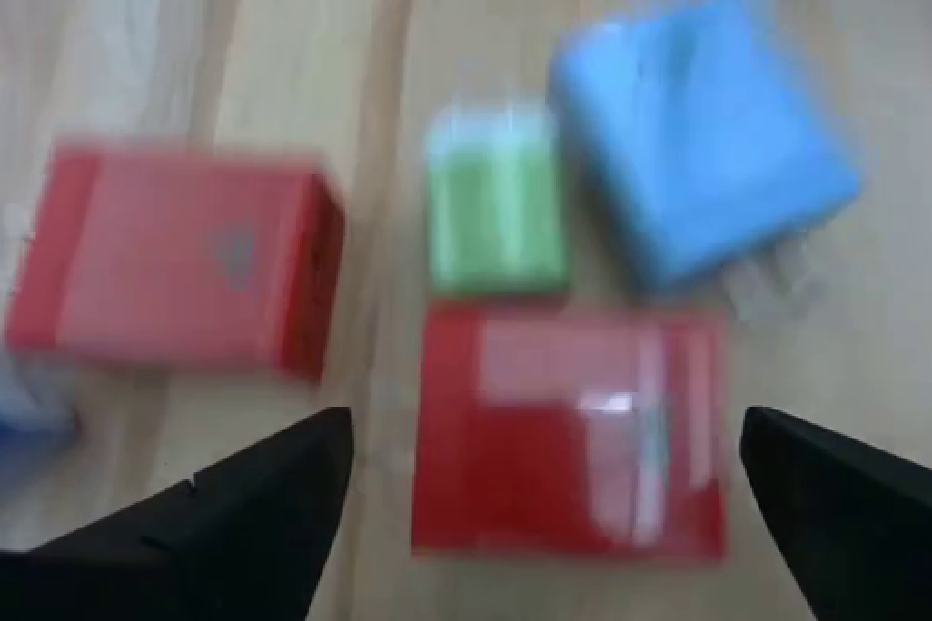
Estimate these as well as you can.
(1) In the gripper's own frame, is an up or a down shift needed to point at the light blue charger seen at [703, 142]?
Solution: Move up.
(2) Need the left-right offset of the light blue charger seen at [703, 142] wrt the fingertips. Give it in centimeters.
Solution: Should be 3.0 cm to the right.
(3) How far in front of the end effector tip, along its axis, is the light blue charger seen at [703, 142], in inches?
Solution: Close to 0.8 in.
